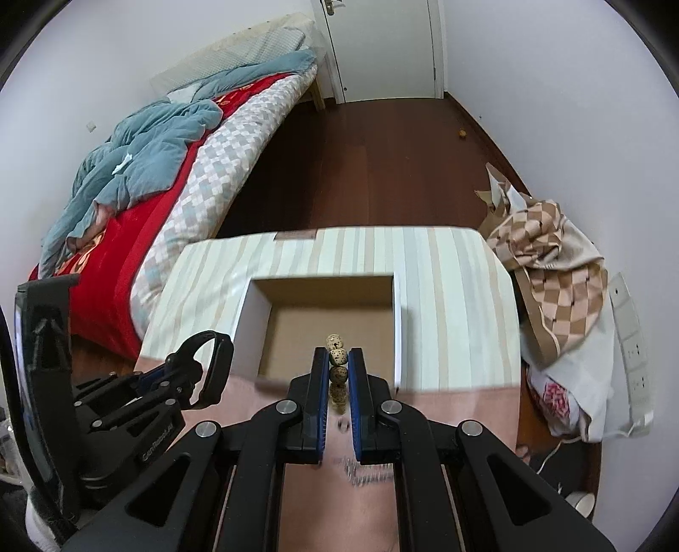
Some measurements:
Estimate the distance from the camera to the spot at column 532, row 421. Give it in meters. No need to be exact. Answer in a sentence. The distance between the lens and the spot at column 532, row 421 is 0.52 m.
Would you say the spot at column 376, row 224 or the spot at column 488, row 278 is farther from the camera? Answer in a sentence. Of the spot at column 376, row 224 and the spot at column 488, row 278, the camera is farther from the spot at column 376, row 224.
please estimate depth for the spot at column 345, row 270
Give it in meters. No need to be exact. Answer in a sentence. Measured from the camera, the spot at column 345, row 270 is 0.37 m away.
